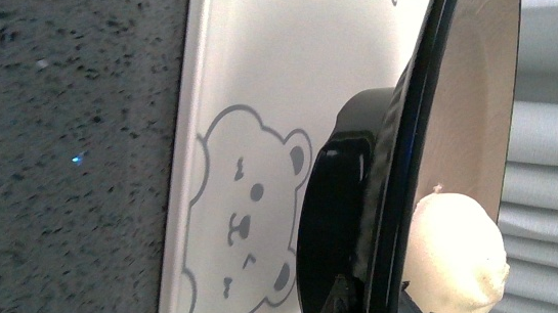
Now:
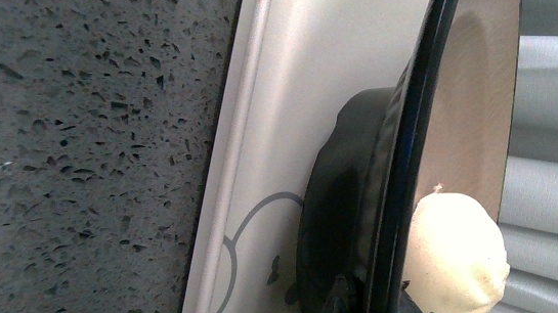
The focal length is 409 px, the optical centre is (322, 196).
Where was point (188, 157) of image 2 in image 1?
[165, 69]
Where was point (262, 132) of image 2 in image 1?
[220, 52]
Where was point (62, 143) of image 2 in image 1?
[77, 48]
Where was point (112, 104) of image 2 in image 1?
[107, 22]
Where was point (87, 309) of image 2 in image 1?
[102, 177]
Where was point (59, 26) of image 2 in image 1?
out of view
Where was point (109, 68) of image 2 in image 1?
out of view
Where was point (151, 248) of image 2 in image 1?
[143, 137]
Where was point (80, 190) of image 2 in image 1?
[91, 85]
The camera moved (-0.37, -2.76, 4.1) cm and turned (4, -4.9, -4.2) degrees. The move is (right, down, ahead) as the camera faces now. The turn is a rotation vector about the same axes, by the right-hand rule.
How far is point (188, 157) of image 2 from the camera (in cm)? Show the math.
In image 1: (165, 69)
Lens distortion: small
Without the rotation = (165, 69) rotated by (-4, 4.9, 4.2) degrees = (215, 93)
Shift in y = 93 - 157 = -64 px
Pixels from centre = 93 - 196 = -103 px
Depth = (focal length · move down - pixels from centre · move ahead) / shift = (409 · (-2.76) - (-103) · 4.1) / (-64) = (-1128.84 - (-422.3)) / (-64) = -706.54 / (-64) = 11.0 cm
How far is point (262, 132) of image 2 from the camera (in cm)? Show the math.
In image 1: (220, 52)
Lens distortion: small
Without the rotation = (220, 52) rotated by (-4, 4.9, 4.2) degrees = (268, 80)
Shift in y = 80 - 132 = -52 px
Pixels from centre = 80 - 196 = -116 px
Depth = (focal length · move down - pixels from centre · move ahead) / shift = (409 · (-2.76) - (-116) · 4.1) / (-52) = (-1128.84 - (-475.6)) / (-52) = -653.24 / (-52) = 12.6 cm
